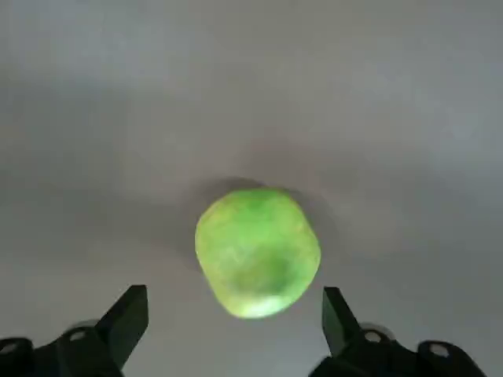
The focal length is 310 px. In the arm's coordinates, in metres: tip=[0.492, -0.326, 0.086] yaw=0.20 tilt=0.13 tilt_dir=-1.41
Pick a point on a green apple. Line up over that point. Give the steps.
Green apple: at (257, 247)
Going straight down, the gripper lands at: (239, 273)
Gap right in the image ~ 0.011 m
Gap up in the image ~ 0.014 m
Image right, in the arm's axes = (cos(yaw), sin(yaw)) = (cos(0.20), sin(0.20)) = (0.980, 0.199)
Image up, in the arm's axes = (-sin(yaw), cos(yaw)) = (-0.199, 0.980)
Move = gap right * image right + gap up * image up = 0.011 * (0.980, 0.199) + 0.014 * (-0.199, 0.980) = (0.008, 0.016) m
New position = tip + move = (0.492, -0.326) + (0.008, 0.016) = (0.500, -0.310) m
Distance to move = sqrt(0.008**2 + 0.016**2) = 0.018 m
Lined up to begin with (within 0.02 m)? 0.018 < 0.02, so yes
